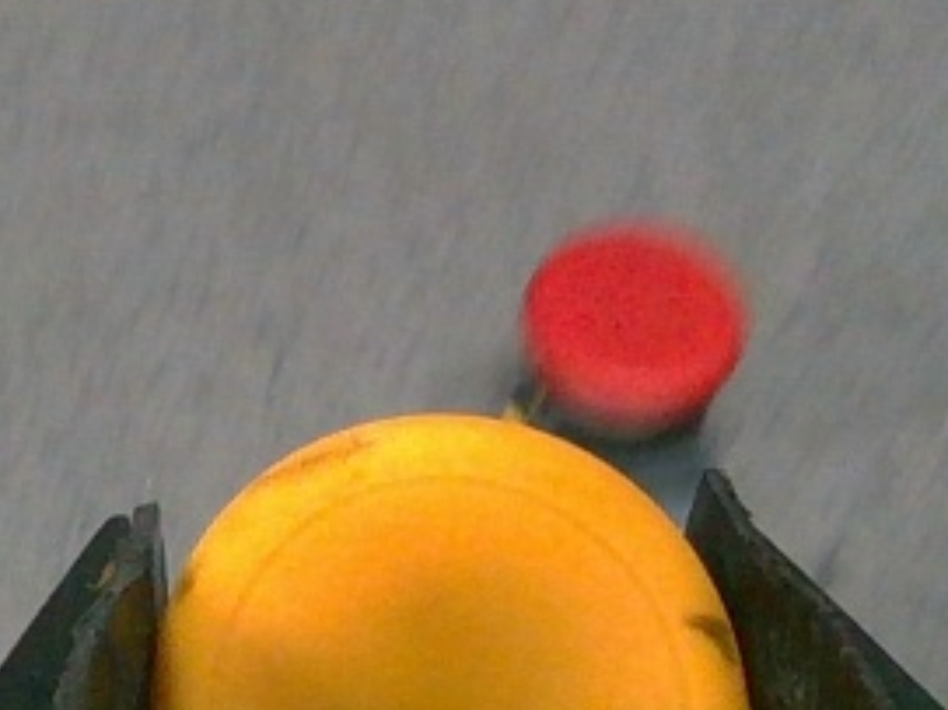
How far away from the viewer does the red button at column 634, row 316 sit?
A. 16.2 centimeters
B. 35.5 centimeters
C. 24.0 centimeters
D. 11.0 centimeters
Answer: C. 24.0 centimeters
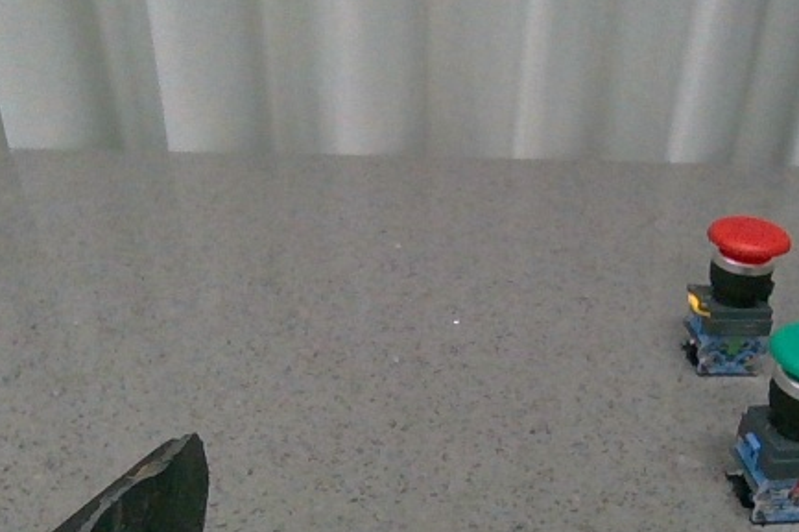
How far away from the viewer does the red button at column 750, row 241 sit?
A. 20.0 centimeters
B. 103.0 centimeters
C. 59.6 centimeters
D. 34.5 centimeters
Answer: D. 34.5 centimeters
